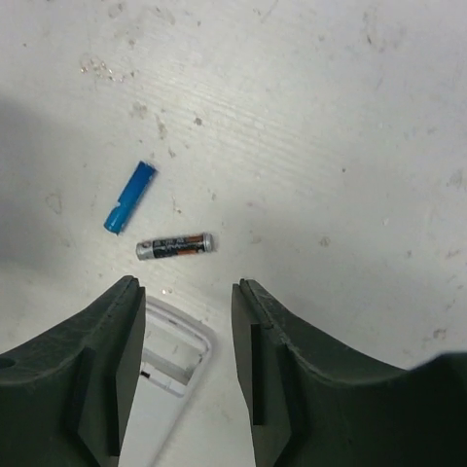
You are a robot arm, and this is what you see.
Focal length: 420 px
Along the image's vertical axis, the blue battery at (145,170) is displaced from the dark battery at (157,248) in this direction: up.
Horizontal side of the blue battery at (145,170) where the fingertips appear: right
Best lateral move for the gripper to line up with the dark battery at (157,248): left.
